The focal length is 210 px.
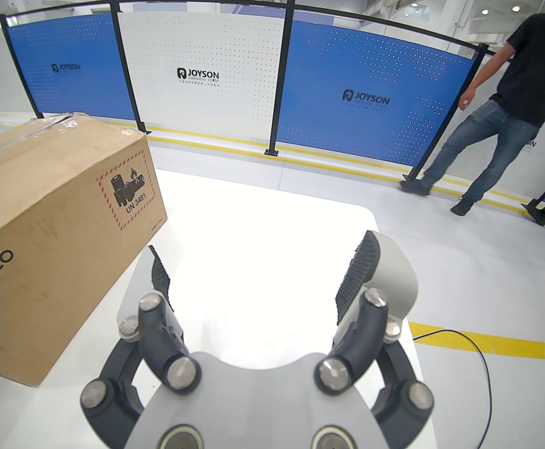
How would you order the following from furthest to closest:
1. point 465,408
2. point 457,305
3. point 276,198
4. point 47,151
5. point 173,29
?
1. point 173,29
2. point 457,305
3. point 465,408
4. point 276,198
5. point 47,151

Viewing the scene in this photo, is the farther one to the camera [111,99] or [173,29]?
[111,99]

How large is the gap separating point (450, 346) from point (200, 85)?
8.394ft

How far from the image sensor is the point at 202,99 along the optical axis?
1.987 m

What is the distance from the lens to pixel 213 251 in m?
0.364

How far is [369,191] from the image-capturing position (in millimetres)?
1810

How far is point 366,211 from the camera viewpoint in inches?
19.48

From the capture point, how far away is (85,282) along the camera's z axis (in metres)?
0.251

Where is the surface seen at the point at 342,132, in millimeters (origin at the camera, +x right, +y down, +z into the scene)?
(744, -901, 1986)

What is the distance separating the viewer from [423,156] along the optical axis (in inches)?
77.76

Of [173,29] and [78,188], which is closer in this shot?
[78,188]

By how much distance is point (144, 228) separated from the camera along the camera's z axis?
1.124ft

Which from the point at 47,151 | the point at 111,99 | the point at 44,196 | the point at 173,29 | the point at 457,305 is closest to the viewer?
the point at 44,196

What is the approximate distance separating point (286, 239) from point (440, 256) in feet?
4.631

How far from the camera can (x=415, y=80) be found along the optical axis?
1.587 metres

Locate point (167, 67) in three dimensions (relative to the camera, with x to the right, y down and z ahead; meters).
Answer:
(-0.915, -1.466, 1.832)

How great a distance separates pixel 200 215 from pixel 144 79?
2301 millimetres

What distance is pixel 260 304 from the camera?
30.0 cm

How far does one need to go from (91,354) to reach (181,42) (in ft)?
7.616

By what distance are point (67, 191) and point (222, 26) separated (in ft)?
6.917

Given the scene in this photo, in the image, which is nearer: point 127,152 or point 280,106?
point 127,152

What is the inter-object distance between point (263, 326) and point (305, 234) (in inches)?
7.75

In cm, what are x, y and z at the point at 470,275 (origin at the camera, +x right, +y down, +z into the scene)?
(124.5, 30.7, 118.3)
